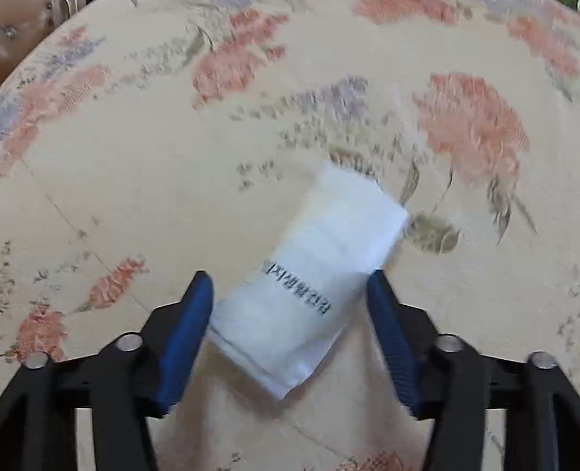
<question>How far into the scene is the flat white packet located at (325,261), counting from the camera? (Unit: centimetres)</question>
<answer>12.8cm</answer>
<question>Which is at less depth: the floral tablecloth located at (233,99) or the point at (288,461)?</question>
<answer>the point at (288,461)</answer>
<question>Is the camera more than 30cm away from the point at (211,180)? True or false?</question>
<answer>false</answer>
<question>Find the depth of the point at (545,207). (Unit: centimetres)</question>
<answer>15.8cm</answer>
